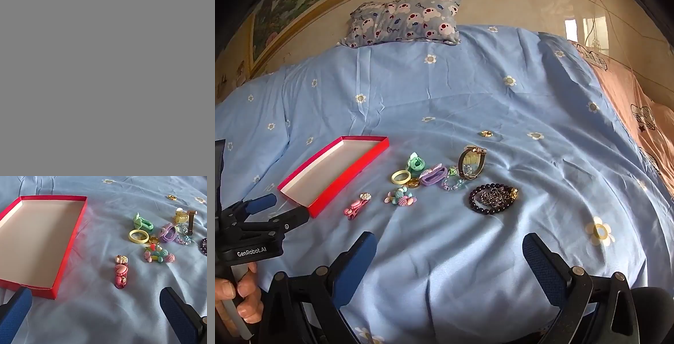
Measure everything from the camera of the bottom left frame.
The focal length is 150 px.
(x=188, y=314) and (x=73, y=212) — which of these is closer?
(x=188, y=314)

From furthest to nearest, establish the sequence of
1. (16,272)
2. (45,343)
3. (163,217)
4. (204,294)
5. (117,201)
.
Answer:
1. (117,201)
2. (163,217)
3. (16,272)
4. (204,294)
5. (45,343)

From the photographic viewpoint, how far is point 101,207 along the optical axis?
0.378m

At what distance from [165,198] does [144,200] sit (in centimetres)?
8.2

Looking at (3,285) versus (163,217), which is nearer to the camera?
(3,285)

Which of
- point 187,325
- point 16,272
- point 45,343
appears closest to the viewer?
point 187,325

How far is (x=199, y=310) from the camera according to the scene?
0.532ft

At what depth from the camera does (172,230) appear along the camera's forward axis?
11.44 inches

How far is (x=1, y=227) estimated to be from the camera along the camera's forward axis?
1.024ft

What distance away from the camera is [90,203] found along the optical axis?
0.392 meters

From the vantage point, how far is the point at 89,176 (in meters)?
0.502

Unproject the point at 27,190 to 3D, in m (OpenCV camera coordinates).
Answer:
(-0.279, -0.253, 0.467)

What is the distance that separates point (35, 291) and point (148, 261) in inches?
6.94

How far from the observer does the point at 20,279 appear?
22.0 centimetres

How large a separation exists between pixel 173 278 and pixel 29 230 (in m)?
0.298

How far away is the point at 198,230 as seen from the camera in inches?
11.95

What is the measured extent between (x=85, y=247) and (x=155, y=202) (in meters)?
0.237

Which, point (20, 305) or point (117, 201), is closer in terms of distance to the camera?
point (20, 305)

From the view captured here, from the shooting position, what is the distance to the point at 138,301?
0.191 metres

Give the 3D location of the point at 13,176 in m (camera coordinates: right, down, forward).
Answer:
(-0.350, -0.317, 0.450)

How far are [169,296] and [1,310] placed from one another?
0.352ft

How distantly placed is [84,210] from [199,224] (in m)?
0.296

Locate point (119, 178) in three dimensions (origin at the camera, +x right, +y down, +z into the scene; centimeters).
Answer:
(6.2, -29.5, 49.6)
